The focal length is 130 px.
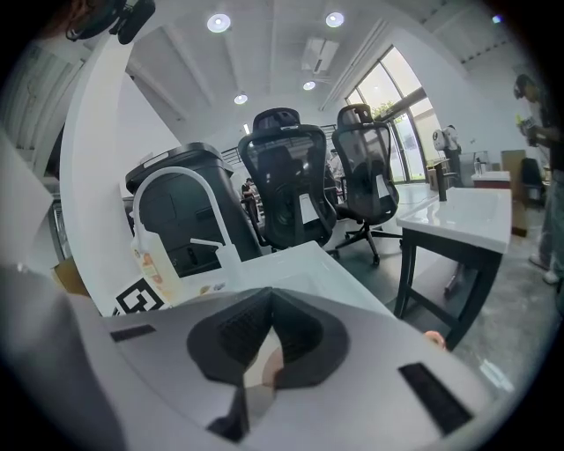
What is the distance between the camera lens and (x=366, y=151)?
0.744 metres

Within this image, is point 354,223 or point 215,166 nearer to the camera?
point 215,166

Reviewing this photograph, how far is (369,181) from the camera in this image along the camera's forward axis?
0.803 meters

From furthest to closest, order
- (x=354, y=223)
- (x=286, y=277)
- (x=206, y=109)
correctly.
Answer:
1. (x=206, y=109)
2. (x=354, y=223)
3. (x=286, y=277)

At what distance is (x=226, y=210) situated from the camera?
0.589m

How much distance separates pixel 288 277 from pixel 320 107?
257.55 inches

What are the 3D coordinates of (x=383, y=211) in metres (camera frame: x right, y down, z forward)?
(0.748, -0.088, 0.796)

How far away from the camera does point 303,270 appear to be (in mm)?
330

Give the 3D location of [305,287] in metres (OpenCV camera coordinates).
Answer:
(0.068, 0.157, 0.307)

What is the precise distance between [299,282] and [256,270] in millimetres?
130

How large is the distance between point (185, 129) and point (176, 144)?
2.447m

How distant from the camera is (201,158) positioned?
522 mm

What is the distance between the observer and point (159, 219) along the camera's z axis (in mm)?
485

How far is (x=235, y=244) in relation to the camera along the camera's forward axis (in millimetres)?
606

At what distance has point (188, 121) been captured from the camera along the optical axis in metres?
3.575

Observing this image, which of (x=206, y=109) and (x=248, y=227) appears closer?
(x=248, y=227)

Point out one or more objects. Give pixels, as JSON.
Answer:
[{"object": "handle", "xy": [261, 368]}]

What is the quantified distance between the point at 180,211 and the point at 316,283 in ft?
1.952
